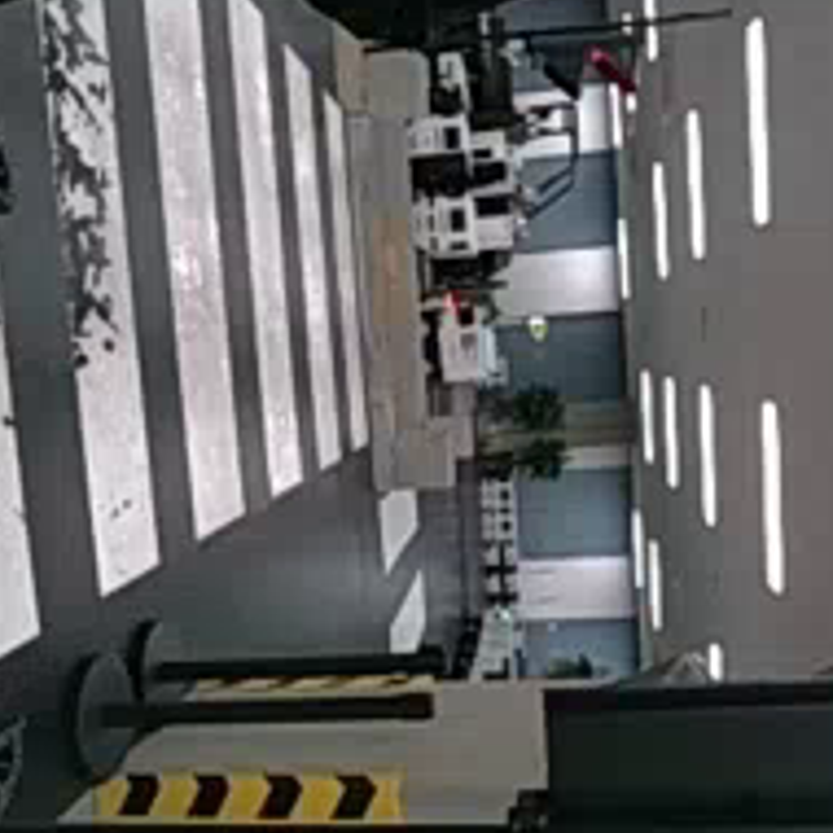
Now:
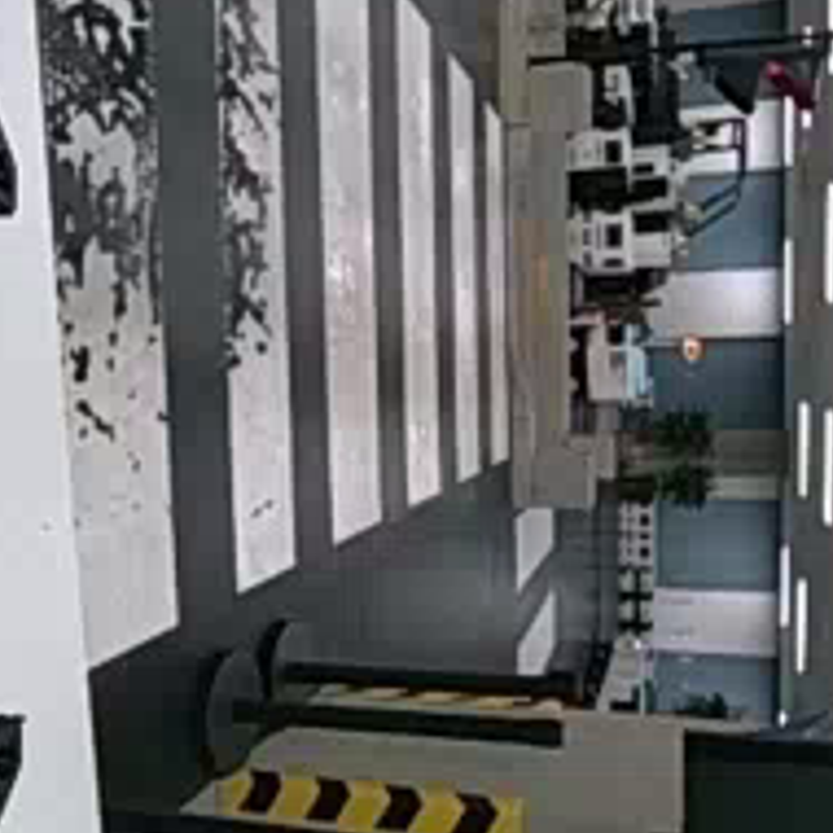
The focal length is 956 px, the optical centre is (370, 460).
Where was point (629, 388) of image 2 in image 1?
[481, 367]
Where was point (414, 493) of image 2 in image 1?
[276, 483]
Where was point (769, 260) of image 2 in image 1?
[605, 239]
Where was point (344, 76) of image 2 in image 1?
[177, 66]
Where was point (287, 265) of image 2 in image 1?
[130, 260]
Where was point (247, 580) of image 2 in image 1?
[110, 583]
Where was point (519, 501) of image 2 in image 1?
[382, 485]
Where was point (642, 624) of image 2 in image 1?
[508, 596]
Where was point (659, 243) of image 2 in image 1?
[501, 225]
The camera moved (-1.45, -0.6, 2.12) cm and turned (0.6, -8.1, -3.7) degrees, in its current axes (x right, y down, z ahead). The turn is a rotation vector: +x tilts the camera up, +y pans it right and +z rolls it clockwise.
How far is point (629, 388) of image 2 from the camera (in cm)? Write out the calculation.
Match in image 1: (481, 367)
Lens distortion: small
With the camera's turn undone = (481, 367) rotated by (-0.6, 8.1, 3.7) degrees = (627, 387)
Parallax in x = 627 - 629 = -2 px, too small to triangulate
Estimated depth ≈ 916.9 cm
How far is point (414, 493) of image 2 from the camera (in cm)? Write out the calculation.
Match in image 1: (276, 483)
Lens distortion: small
With the camera's turn undone = (276, 483) rotated by (-0.6, 8.1, 3.7) degrees = (410, 491)
Parallax in x = 410 - 414 = -4 px, too small to triangulate
Estimated depth ≈ 431.0 cm
